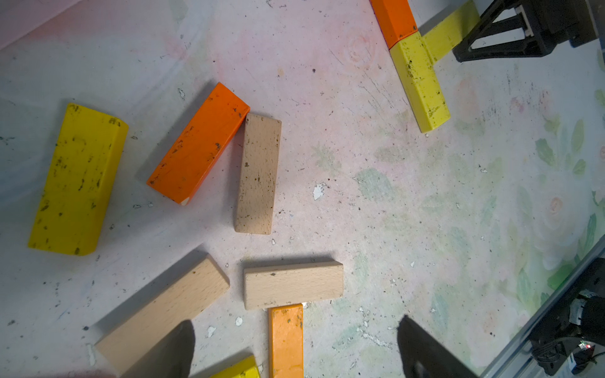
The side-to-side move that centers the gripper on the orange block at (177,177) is 0.09 m left.
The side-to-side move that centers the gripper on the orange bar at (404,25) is 0.10 m right.
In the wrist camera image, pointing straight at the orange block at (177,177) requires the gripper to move up.
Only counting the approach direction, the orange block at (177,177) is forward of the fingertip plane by 0.08 m.
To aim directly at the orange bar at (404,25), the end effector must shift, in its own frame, up.
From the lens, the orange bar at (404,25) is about 0.20 m away.
